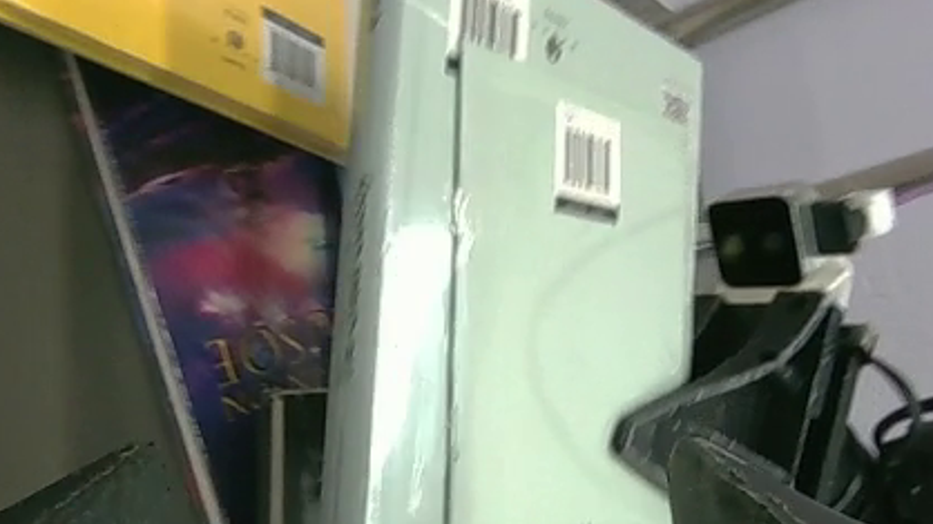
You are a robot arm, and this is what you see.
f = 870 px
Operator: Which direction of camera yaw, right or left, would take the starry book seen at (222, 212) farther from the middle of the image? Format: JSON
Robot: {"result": "right"}
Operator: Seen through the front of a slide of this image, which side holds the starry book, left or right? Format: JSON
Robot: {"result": "left"}
